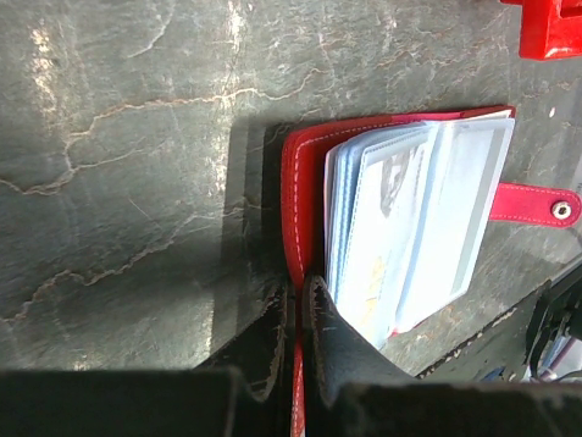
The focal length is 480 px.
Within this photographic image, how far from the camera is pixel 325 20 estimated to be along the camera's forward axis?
13.2 cm

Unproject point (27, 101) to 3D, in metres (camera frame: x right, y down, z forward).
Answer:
(-0.048, -0.021, 0.089)

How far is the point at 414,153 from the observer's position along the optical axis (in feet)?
0.541

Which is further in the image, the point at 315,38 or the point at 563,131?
the point at 563,131

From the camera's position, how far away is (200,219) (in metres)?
0.126

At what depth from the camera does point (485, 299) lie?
1.021 feet

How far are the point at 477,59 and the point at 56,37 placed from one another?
164 mm

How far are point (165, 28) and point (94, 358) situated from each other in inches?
3.13

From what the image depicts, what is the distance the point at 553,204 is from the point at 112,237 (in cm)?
23.2

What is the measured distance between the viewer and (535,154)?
0.281 meters

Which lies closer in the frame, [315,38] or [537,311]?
[315,38]

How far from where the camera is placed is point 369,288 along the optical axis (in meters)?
0.169

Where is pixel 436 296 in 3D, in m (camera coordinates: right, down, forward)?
(0.070, 0.038, 0.229)

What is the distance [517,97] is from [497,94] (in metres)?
0.025

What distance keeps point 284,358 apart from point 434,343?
8.38 inches

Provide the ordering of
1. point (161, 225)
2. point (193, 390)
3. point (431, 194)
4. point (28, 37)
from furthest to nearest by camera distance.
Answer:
point (431, 194) > point (161, 225) > point (28, 37) > point (193, 390)

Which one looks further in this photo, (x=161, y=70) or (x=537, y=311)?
(x=537, y=311)

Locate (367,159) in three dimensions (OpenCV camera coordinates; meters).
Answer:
(0.022, -0.017, 0.139)

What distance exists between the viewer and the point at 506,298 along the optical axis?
34.7 centimetres

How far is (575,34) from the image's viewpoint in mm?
156

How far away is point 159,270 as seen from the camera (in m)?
0.123

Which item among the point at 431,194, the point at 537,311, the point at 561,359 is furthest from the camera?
the point at 561,359

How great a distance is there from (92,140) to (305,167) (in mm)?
57
